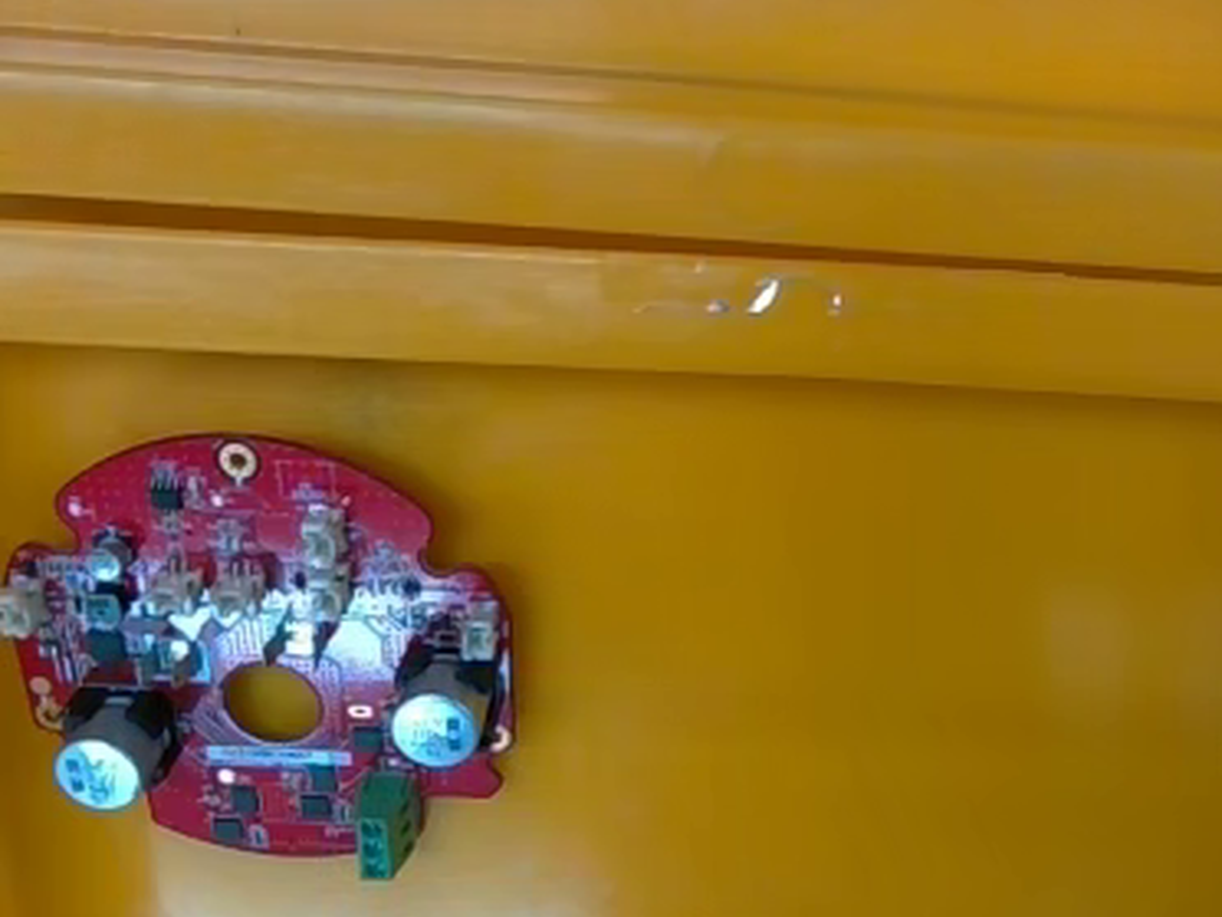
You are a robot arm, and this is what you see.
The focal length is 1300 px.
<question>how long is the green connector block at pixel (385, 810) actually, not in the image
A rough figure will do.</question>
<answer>Measured along its longest side, the green connector block at pixel (385, 810) is about 2 cm.</answer>
